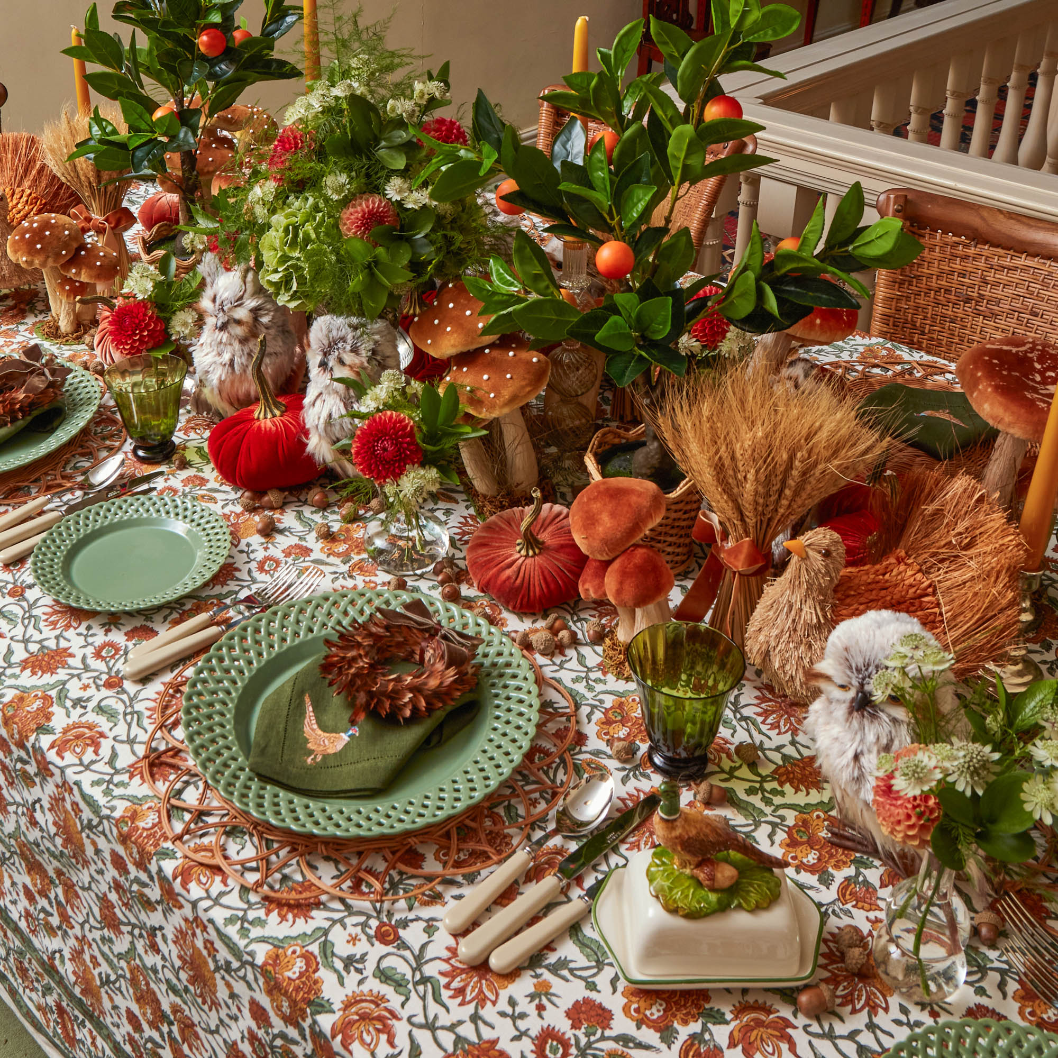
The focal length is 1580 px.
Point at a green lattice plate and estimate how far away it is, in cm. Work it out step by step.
Location: (419, 781)
Edges: (184, 704), (530, 736)
Apparent size = √((530 - 184)² + (736 - 704)²) = 347 px
Physical size ≈ 27.6 cm
Depth = focal length × physical size / apparent size = 1580 × 27.6 / 347 = 125.7 cm
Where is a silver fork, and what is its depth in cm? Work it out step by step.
Location: (209, 630)
Edges: (122, 668), (319, 569)
Apparent size = √((319 - 122)² + (668 - 569)²) = 220 px
Physical size ≈ 19.2 cm
Depth = focal length × physical size / apparent size = 1580 × 19.2 / 220 = 137.9 cm
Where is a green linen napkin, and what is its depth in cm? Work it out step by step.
Location: (334, 740)
Edges: (254, 740), (472, 717)
Apparent size = √((472 - 254)² + (740 - 717)²) = 219 px
Physical size ≈ 17.1 cm
Depth = focal length × physical size / apparent size = 1580 × 17.1 / 219 = 123.4 cm
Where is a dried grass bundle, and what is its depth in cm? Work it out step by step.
Location: (760, 461)
Edges: (739, 643), (767, 374)
Apparent size = √((767 - 739)² + (643 - 374)²) = 270 px
Physical size ≈ 21.4 cm
Depth = focal length × physical size / apparent size = 1580 × 21.4 / 270 = 125.2 cm
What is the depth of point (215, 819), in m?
1.22
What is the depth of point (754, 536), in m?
1.28
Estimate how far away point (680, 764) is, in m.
1.23
